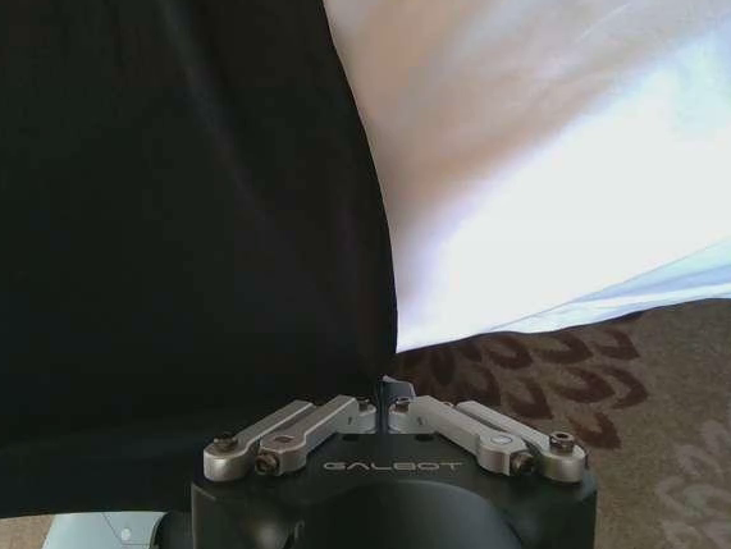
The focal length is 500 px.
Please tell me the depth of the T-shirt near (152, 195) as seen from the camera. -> approximately 24.3 cm
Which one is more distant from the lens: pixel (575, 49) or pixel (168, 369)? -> pixel (168, 369)
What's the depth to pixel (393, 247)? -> approximately 26.2 cm
